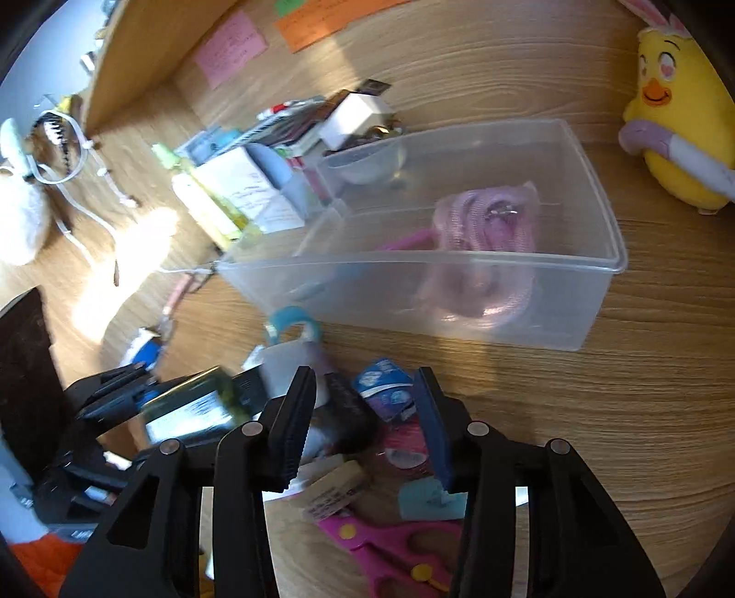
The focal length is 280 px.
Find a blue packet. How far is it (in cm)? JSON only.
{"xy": [384, 385], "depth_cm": 15.2}
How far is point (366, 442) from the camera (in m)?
0.143
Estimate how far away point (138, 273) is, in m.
0.358
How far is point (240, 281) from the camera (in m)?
0.215
